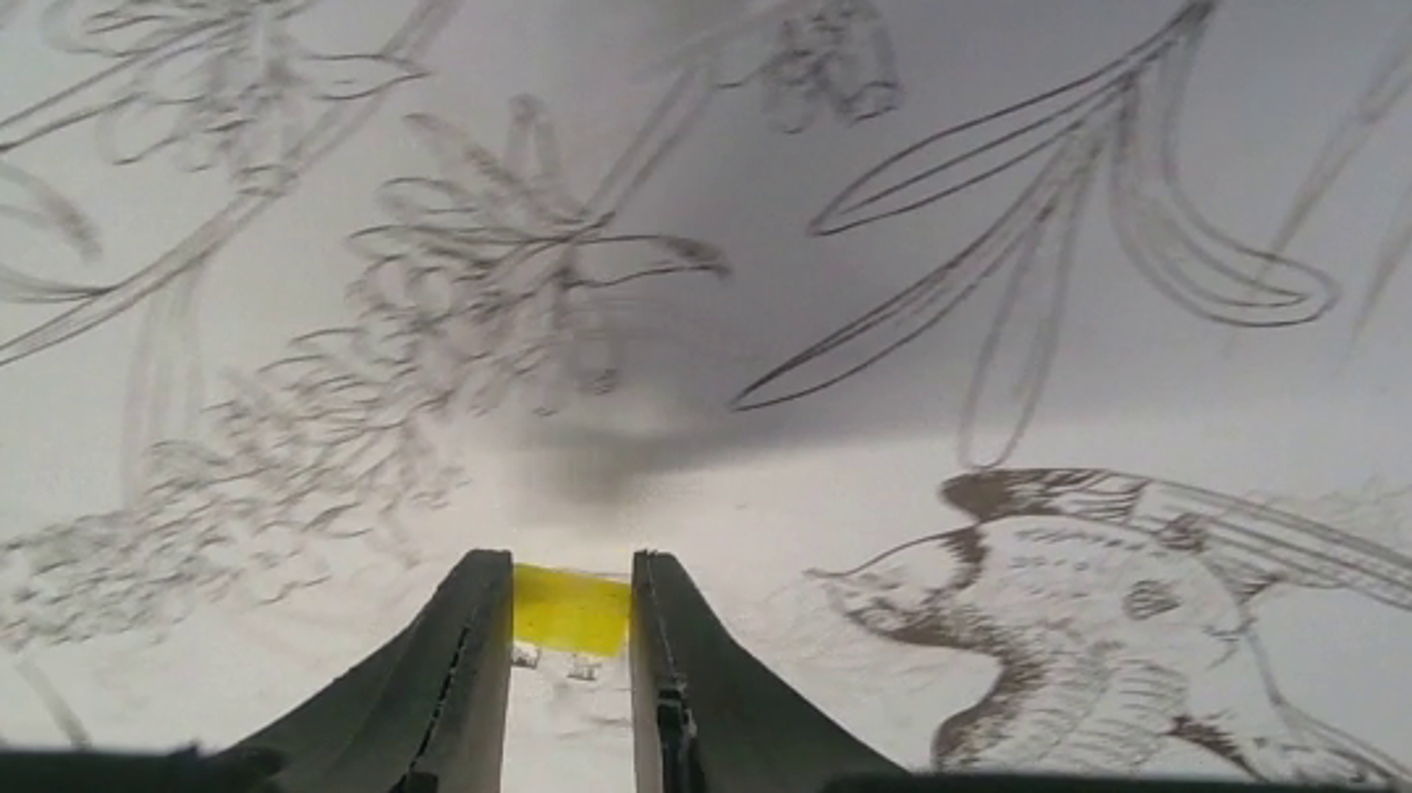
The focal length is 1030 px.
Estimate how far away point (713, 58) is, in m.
0.134
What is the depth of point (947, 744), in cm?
18.5
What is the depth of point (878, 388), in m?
0.153
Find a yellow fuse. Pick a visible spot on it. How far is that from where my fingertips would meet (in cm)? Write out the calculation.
Where the fingertips would meet: pixel (542, 578), depth ~ 14.9 cm
Yellow fuse: pixel (564, 611), depth ~ 15.1 cm
Ahead = object depth - fingertip depth = 15.1 - 14.9 = 0.2 cm
Right of the fingertips ~ 0.3 cm
Down from the fingertips ~ 0.5 cm
Total distance = sqrt(ahead**2 + right**2 + down**2) = sqrt(0.2**2 + 0.3**2 + 0.5**2) = 0.6 cm
